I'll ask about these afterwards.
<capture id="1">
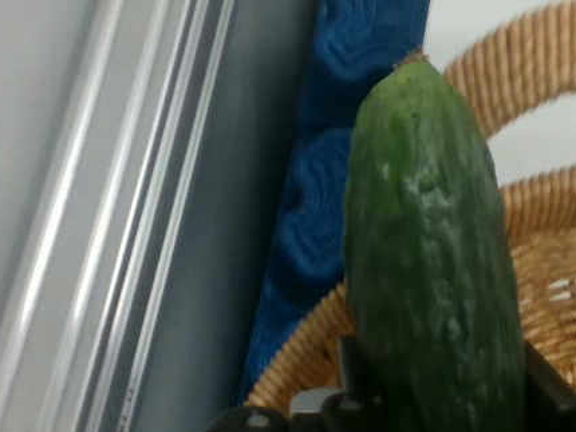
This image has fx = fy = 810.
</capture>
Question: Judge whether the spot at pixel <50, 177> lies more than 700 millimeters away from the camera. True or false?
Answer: false

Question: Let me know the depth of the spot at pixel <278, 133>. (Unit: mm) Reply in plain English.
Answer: Around 701 millimeters.

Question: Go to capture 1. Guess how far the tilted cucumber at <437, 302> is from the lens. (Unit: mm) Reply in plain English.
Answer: I'd say 140 millimeters.

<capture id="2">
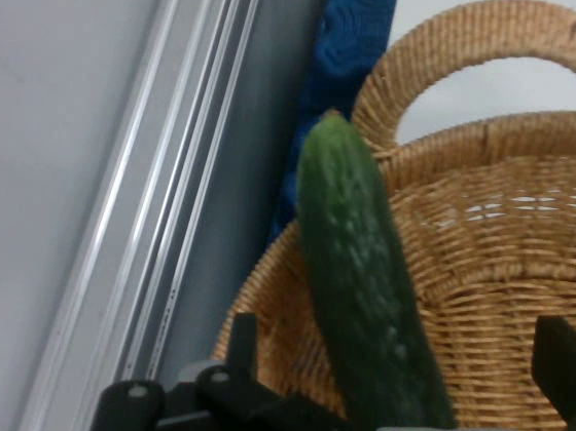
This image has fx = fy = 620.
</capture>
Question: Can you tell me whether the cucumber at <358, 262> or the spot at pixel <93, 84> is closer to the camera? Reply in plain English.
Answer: The cucumber at <358, 262> is nearer the lens.

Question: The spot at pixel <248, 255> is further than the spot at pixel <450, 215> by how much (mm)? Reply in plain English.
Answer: By about 375 millimeters.

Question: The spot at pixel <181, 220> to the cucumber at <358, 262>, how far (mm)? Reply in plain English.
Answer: The distance is about 266 millimeters.

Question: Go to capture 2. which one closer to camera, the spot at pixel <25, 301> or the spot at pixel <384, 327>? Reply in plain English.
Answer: That would be the spot at pixel <384, 327>.

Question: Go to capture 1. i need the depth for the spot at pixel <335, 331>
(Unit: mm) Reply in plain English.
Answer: I'd estimate 225 millimeters.

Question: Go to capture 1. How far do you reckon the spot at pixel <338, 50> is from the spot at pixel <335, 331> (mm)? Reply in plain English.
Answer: About 425 millimeters.

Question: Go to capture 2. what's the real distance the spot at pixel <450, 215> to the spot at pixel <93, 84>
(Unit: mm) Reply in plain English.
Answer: Around 298 millimeters, point to point.

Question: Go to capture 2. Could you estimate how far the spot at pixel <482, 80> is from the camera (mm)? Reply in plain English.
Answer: About 369 millimeters from the camera.

